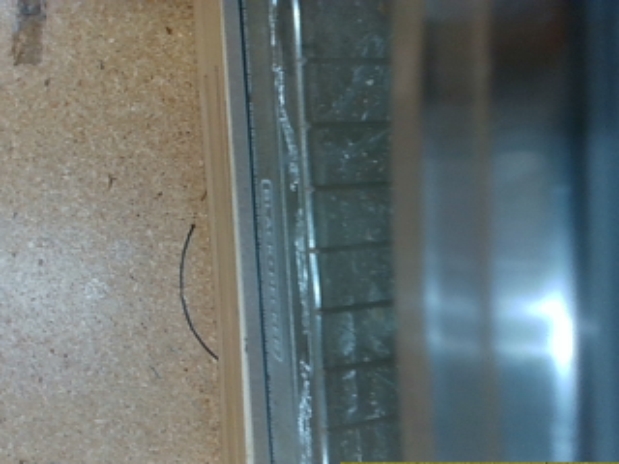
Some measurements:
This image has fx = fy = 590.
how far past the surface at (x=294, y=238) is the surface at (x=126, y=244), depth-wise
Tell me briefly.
2.5 inches behind.
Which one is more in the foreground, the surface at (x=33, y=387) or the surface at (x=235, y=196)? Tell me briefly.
the surface at (x=235, y=196)
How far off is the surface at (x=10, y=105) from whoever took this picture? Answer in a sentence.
It's about 10.2 inches away.
